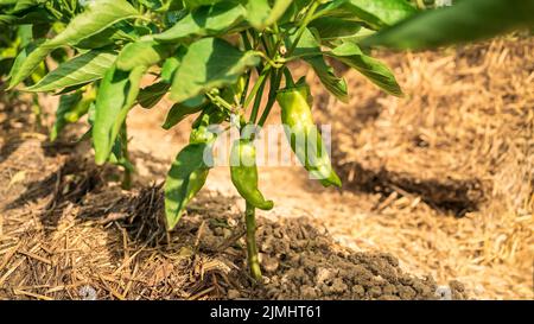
<question>Is the thin stalk at <252, 242> more in the foreground than the broad green leaf at <113, 107>?</question>
<answer>no</answer>
<question>Quick one: depth of the surface at <207, 58>?</question>
<answer>approx. 909 millimetres</answer>
<question>Report the depth value at the surface at <353, 271>.</question>
<answer>approx. 1190 millimetres</answer>
<question>For this photo, is the surface at <76, 220> or the surface at <99, 17> closer to the camera?</question>
<answer>the surface at <99, 17></answer>
<question>Please estimate how far the broad green leaf at <113, 107> lies from the thin stalk at <252, 242>.</question>
<answer>approx. 256 millimetres</answer>
<question>distance from the surface at <76, 220> to the surface at <99, 17>?</question>
<answer>approx. 407 millimetres</answer>
